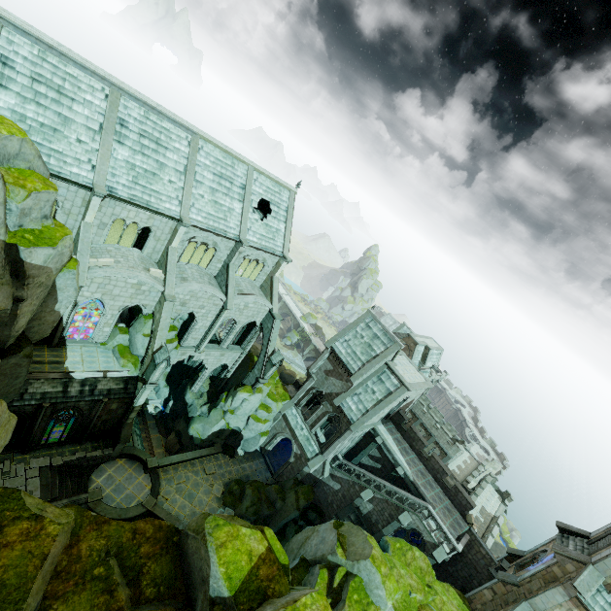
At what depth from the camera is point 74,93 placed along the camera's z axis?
19.8 metres

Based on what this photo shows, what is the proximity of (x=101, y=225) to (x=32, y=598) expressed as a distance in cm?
2086

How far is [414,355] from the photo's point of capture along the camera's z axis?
50.3 metres

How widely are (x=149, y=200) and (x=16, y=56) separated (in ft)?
31.8

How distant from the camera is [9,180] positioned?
38.9 feet

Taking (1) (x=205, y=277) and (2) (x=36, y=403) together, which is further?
(1) (x=205, y=277)

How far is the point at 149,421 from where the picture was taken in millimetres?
40893

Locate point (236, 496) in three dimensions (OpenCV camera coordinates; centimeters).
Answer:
(-692, 1922, 3135)

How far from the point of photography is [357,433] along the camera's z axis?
31.1 m

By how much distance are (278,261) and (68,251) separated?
2113 cm

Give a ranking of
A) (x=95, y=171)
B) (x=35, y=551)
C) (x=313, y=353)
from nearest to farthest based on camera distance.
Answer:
(x=35, y=551) → (x=95, y=171) → (x=313, y=353)

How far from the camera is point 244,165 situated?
29.7m

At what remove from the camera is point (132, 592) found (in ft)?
35.9

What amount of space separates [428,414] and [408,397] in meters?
20.5

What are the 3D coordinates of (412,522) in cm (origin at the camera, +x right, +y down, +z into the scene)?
(922, 1868, 2686)

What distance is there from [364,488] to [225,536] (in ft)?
73.5

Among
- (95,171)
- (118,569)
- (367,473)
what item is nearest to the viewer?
(118,569)

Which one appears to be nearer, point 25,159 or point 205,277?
point 25,159

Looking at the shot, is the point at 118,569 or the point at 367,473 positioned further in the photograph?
the point at 367,473

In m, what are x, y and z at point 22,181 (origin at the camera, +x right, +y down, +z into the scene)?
(-11.17, -4.92, 12.32)

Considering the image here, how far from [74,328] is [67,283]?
21.7 meters

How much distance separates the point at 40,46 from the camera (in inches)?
727

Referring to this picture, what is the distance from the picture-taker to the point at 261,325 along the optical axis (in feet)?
113
